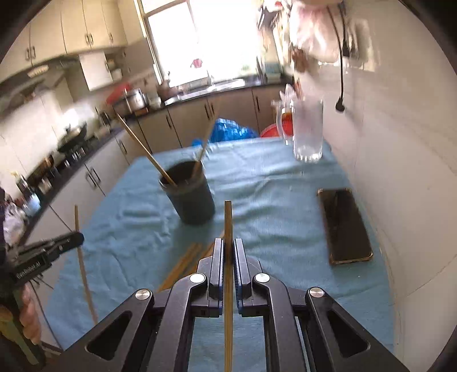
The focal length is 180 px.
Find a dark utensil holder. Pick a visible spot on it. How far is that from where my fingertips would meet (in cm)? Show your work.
Where the fingertips would meet: pixel (226, 246), depth ≈ 12.9 cm
Dark utensil holder: pixel (191, 198), depth ≈ 29.0 cm
Forward = object depth − fingertip depth = 29.0 − 12.9 = 16.1 cm
Right of the fingertips ≈ -5.7 cm
Down from the fingertips ≈ -3.6 cm
Straight-line distance = √(forward² + right² + down²) = √(16.1² + (-5.7)² + (-3.6)²) = 17.5 cm
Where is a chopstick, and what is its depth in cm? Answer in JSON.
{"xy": [170, 181], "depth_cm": 29.2}
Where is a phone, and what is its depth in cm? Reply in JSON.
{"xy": [348, 242], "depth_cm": 22.4}
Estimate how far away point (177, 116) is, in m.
1.39
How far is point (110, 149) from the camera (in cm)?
113.2
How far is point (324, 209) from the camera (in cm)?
28.5
